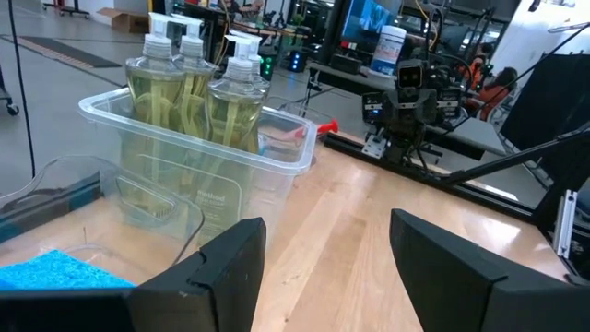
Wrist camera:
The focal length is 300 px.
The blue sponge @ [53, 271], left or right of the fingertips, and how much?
My estimate is 233 mm left.
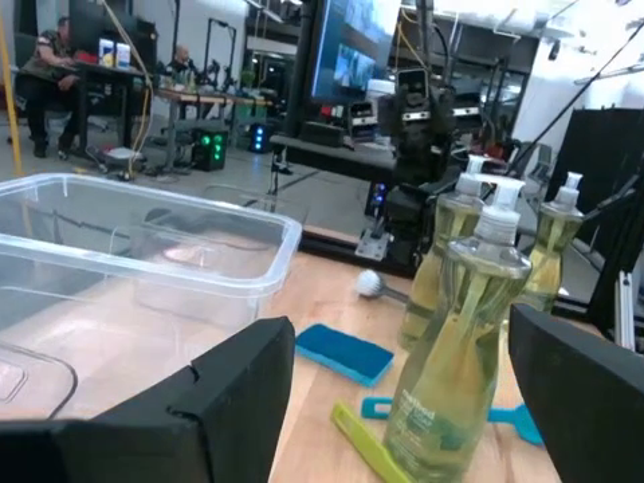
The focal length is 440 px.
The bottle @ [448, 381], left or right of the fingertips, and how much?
My estimate is 57 mm right.
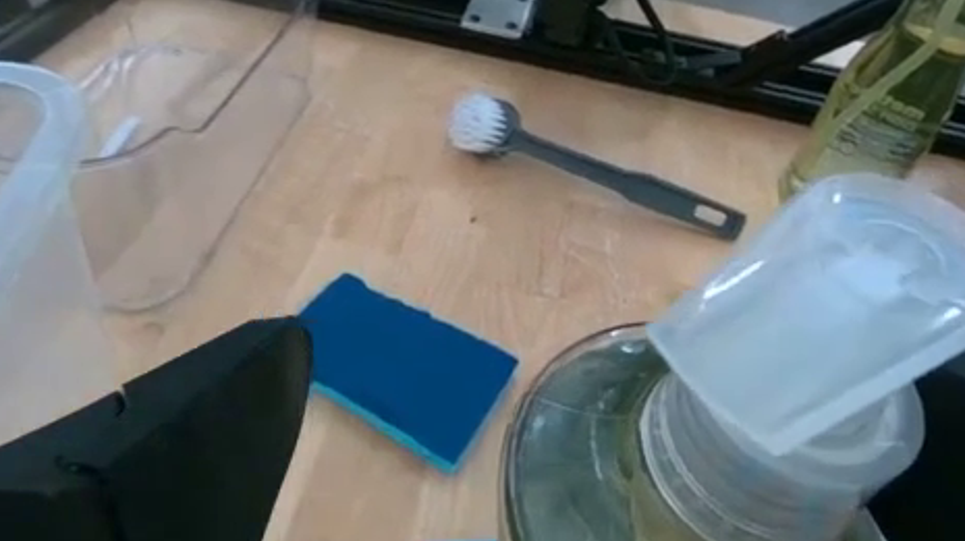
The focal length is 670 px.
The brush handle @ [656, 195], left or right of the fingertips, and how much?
My estimate is 98 mm right.
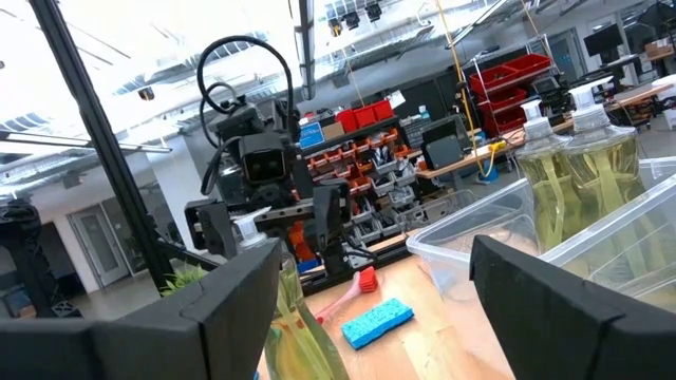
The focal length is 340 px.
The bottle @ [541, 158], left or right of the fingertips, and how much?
My estimate is 223 mm right.
